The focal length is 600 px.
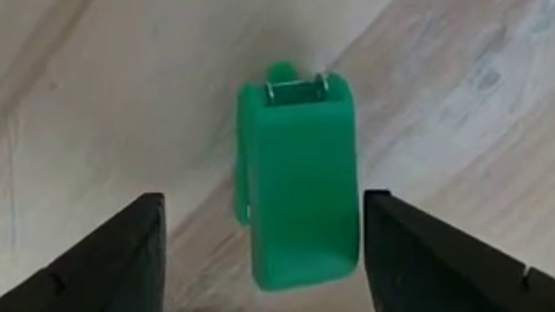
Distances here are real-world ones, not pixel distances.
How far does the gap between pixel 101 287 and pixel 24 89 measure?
0.140 feet

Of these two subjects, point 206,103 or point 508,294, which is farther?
point 206,103

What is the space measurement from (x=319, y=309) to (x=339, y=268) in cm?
5.6

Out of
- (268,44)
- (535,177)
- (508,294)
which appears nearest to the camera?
(508,294)

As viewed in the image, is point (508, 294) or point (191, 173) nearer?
point (508, 294)

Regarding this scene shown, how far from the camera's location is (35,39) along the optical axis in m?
0.090

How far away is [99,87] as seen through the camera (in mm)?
99

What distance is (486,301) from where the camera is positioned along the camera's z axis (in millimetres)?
71

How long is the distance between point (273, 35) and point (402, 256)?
4.1 centimetres

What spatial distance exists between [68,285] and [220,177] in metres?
0.054

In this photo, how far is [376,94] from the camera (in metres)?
0.117

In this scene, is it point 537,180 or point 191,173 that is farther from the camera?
point 537,180

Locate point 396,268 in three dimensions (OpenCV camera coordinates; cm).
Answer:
(1.8, 1.7, 9.4)

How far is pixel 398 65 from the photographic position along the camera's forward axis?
11.4cm

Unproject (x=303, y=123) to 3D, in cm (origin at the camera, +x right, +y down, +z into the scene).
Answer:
(0.4, -0.5, 9.5)

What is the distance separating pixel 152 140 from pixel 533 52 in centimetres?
7.6

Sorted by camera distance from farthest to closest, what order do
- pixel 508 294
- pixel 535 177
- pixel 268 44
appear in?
pixel 535 177 → pixel 268 44 → pixel 508 294

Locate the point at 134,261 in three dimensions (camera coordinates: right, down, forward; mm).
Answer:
(-19, 14, 78)

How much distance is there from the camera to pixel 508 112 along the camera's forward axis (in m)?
0.131

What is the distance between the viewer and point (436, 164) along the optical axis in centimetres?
13.5

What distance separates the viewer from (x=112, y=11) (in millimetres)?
91

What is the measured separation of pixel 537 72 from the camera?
0.411 ft

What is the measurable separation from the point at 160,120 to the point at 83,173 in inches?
0.73
